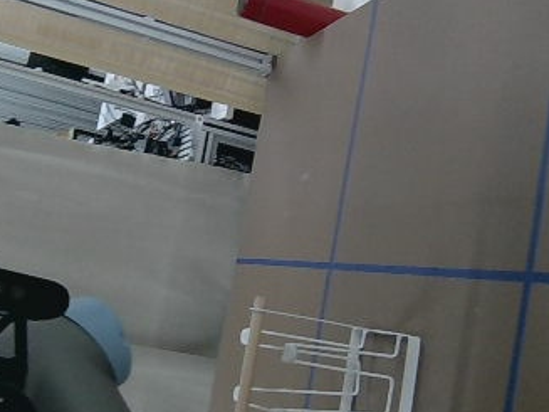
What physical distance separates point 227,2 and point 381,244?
3.440 ft

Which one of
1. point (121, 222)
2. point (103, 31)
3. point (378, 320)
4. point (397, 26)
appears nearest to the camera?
point (378, 320)

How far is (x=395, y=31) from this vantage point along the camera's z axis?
1089 mm

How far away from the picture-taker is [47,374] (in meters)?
0.498

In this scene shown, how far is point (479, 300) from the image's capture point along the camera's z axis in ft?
2.605

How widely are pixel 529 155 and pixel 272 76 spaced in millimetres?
801

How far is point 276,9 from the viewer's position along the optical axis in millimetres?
1350

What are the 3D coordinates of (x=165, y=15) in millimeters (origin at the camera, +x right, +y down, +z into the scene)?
(-257, -446, 1820)

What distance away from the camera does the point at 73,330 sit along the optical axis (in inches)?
21.13

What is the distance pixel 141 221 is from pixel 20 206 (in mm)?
301

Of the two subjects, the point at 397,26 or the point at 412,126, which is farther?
the point at 397,26

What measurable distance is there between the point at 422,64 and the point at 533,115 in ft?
0.800

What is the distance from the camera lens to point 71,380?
502mm

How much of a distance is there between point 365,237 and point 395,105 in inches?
7.05

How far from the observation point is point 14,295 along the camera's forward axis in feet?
1.388

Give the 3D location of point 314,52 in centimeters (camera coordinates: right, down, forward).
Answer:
(6.7, -26.1, 134.4)

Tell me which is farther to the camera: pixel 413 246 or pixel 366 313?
pixel 366 313

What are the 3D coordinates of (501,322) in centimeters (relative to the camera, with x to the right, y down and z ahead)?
(21.5, 11.1, 75.8)

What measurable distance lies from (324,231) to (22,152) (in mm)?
990

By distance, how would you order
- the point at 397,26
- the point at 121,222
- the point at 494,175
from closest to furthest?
the point at 494,175
the point at 397,26
the point at 121,222

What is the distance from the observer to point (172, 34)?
1.426 metres

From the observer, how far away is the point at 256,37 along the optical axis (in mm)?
1740

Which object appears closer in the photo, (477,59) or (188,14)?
(477,59)
